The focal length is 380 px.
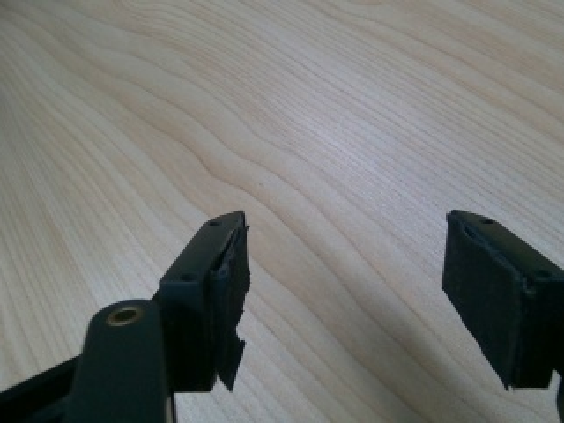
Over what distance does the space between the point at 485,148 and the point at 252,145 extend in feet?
0.330

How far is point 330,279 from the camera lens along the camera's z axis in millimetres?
142

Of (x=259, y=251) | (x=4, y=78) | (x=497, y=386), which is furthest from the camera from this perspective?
(x=4, y=78)

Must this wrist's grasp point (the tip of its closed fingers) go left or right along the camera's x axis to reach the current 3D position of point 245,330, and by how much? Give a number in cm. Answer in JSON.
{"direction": "left", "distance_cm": 3.1}

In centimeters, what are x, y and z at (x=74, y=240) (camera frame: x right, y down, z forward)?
(-9.1, 1.3, 17.8)

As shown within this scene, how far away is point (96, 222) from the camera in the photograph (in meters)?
0.180

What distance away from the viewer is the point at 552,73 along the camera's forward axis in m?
0.157

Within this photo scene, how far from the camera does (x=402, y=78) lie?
0.175 meters

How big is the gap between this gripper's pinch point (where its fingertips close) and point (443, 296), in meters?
0.048

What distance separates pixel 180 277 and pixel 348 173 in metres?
0.104

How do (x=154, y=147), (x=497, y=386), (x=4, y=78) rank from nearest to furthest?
(x=497, y=386), (x=154, y=147), (x=4, y=78)

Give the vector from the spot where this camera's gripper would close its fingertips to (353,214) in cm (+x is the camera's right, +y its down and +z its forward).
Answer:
(1.0, -0.5, 4.0)

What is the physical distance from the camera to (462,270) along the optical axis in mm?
86

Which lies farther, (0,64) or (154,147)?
(0,64)

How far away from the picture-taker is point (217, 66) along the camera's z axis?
20.8 cm

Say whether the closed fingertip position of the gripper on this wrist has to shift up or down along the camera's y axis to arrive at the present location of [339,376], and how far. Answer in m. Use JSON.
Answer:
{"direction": "down", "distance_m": 0.049}

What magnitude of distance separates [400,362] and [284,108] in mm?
122

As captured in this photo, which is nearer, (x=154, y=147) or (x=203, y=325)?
(x=203, y=325)

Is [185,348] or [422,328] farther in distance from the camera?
[422,328]

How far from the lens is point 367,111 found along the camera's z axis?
0.563 feet

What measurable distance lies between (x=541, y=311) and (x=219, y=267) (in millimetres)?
60

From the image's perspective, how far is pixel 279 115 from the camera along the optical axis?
0.599 feet

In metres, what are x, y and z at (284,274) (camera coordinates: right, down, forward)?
(0.001, 0.024, 0.147)

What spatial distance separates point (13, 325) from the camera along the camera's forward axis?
0.167 metres

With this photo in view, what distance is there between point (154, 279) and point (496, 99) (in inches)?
6.43

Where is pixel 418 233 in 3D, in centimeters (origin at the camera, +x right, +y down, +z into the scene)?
(5.2, 0.8, 14.1)
